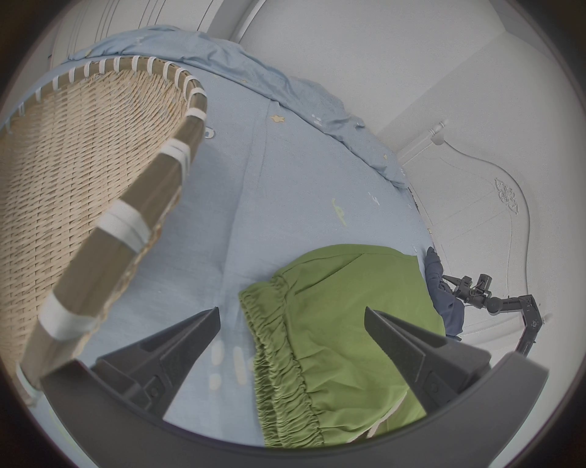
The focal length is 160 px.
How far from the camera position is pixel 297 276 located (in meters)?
0.141

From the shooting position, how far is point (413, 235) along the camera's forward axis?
50.4cm

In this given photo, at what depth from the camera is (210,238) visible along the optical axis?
116mm

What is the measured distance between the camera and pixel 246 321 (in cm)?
10.1

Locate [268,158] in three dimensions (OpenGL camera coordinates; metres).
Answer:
(-0.033, 0.105, -0.206)

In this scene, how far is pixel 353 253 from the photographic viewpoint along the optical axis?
20.6cm

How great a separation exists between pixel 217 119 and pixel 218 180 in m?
0.127

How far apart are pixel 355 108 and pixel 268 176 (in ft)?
5.239

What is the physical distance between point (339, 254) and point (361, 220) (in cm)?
12.9

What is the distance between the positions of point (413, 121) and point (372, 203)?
1447 mm

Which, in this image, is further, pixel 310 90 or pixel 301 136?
pixel 310 90

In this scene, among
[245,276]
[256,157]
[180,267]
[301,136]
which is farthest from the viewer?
[301,136]

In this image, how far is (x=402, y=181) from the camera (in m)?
0.665

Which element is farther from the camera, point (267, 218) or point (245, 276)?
point (267, 218)

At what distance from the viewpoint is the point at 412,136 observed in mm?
1016

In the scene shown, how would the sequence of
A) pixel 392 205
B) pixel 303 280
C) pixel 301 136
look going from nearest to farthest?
pixel 303 280
pixel 301 136
pixel 392 205

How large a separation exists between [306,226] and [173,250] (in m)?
0.137

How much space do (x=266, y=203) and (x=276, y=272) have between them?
0.076 m

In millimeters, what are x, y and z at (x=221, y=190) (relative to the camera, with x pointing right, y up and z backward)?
(-68, 42, -142)

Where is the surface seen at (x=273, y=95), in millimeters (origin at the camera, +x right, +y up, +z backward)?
(-51, 363, -331)

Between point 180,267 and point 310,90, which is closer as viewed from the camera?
point 180,267

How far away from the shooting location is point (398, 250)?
0.340 metres

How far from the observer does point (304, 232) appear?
18.1cm
